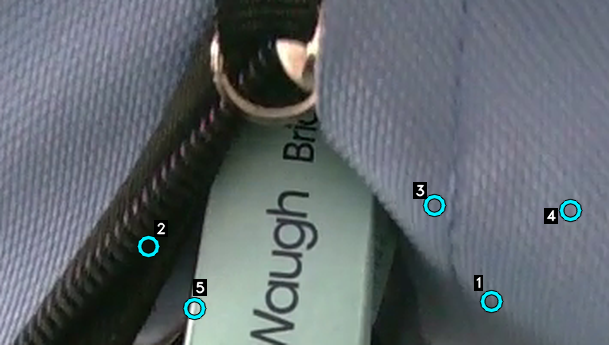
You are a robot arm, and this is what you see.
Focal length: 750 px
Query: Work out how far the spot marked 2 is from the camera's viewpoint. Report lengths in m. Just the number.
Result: 0.100
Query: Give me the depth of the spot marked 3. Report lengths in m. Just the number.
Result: 0.098
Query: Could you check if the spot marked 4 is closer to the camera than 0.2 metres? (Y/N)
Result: Y.
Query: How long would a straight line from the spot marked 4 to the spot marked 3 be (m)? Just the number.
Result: 0.018
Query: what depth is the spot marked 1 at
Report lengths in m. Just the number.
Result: 0.104
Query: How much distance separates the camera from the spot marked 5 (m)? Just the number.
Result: 0.091
